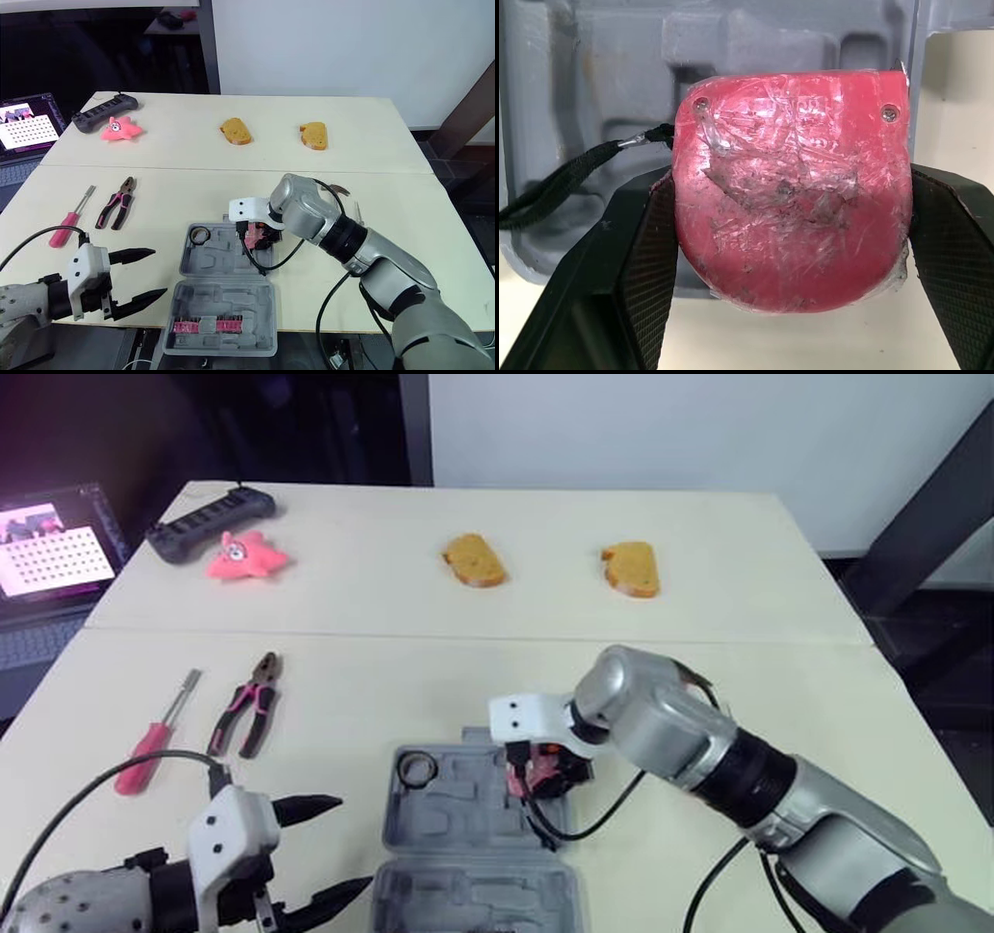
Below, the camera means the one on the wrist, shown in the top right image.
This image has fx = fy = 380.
[INFO] the tape measure located at (791, 192) - width: 5.4 cm
